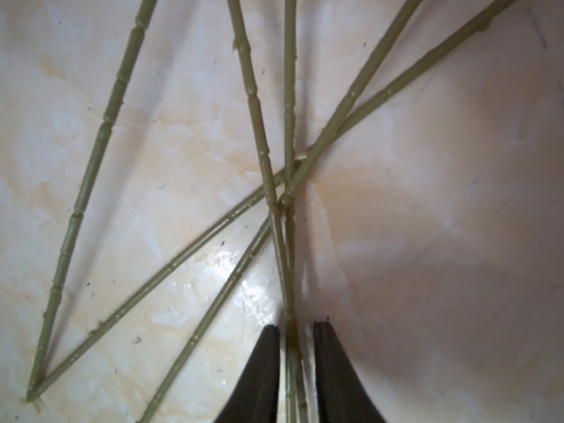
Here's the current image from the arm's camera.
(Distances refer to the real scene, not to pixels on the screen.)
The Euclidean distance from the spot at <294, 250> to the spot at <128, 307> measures 86mm.
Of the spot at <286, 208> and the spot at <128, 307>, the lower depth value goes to the spot at <286, 208>.
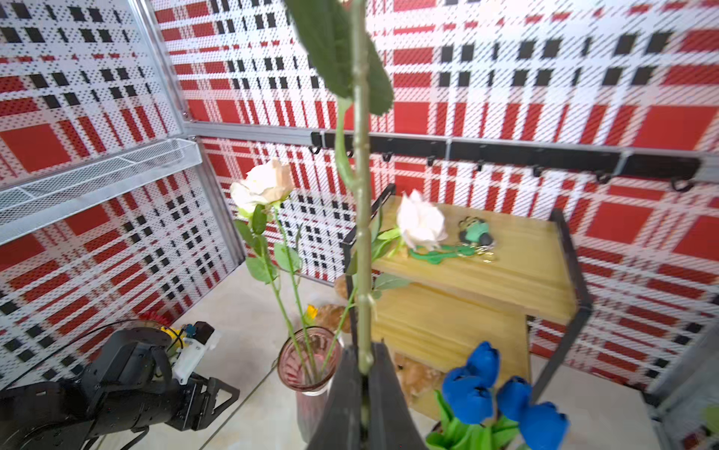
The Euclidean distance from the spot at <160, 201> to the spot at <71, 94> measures 270mm.
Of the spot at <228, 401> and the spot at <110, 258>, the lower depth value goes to the spot at <228, 401>.
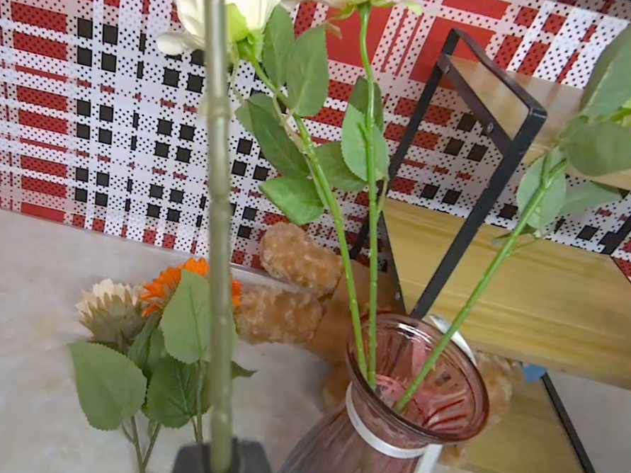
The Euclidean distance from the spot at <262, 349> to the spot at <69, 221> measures 347mm.
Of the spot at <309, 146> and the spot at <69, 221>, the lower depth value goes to the spot at <309, 146>.
